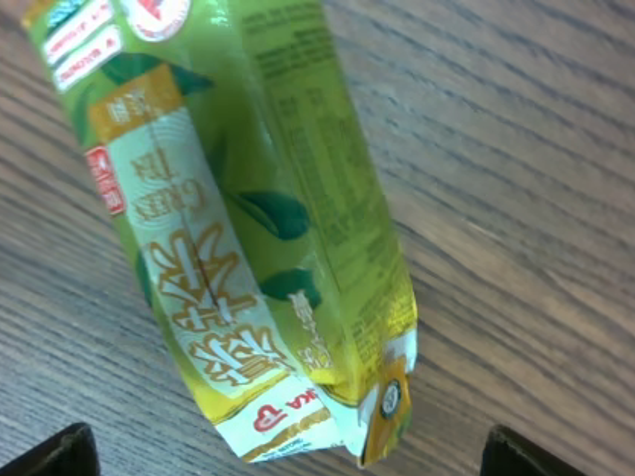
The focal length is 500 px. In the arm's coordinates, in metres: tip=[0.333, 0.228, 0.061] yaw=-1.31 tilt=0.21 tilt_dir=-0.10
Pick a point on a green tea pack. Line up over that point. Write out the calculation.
Green tea pack: at (245, 228)
Going straight down, the gripper lands at: (279, 404)
Error right in the image ≈ -0.007 m
Error up in the image ≈ 0.041 m
Image right, in the arm's axes = (cos(yaw), sin(yaw)) = (cos(-1.31), sin(-1.31)) = (0.258, -0.966)
Image up, in the arm's axes = (-sin(yaw), cos(yaw)) = (0.966, 0.258)
Move = error right × image right + error up × image up = -0.007 × (0.258, -0.966) + 0.041 × (0.966, 0.258) = (0.038, 0.017) m
Target = tip + move = (0.333, 0.228) + (0.038, 0.017) = (0.371, 0.245) m
Length of the move = √(0.038² + 0.017²) = 0.042 m
Already lined up (within 0.02 m)? 0.042 ≥ 0.02, so no
